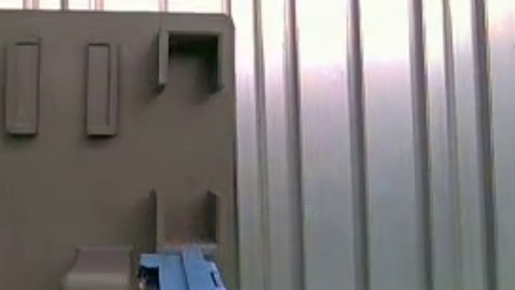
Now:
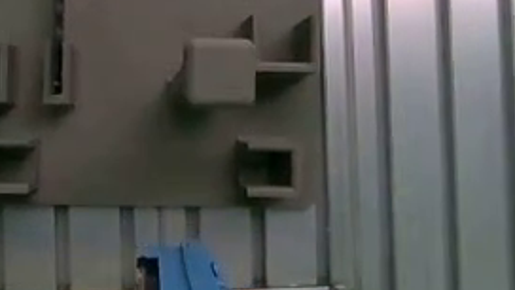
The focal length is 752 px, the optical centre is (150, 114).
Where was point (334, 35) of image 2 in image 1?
[249, 197]
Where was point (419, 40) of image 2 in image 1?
[335, 202]
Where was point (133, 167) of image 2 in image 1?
out of view
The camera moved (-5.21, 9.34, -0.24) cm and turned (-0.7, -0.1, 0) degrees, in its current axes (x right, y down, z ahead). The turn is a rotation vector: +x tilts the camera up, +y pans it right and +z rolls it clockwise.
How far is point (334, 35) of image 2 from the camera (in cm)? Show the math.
Same point in image 1: (249, 197)
Lens distortion: small
Without the rotation = (249, 197) rotated by (0.7, 0.1, 0) degrees = (250, 188)
Disparity in y = 188 - 35 = 153 px
Pixels from centre = 188 - 114 = 74 px
Depth = (focal length * move down - pixels from centre * move ahead) / disparity = (752 * 9.34 - 74 * (-0.24)) / 153 = (7023.68 - (-17.76)) / 153 = 7041.44 / 153 = 46.0 cm
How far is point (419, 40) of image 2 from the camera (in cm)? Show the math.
Same point in image 1: (335, 202)
Lens distortion: small
Without the rotation = (335, 202) rotated by (0.7, 0.1, 0) degrees = (336, 193)
Disparity in y = 193 - 40 = 153 px
Pixels from centre = 193 - 114 = 79 px
Depth = (focal length * move down - pixels from centre * move ahead) / disparity = (752 * 9.34 - 79 * (-0.24)) / 153 = (7023.68 - (-18.96)) / 153 = 7042.64 / 153 = 46.0 cm
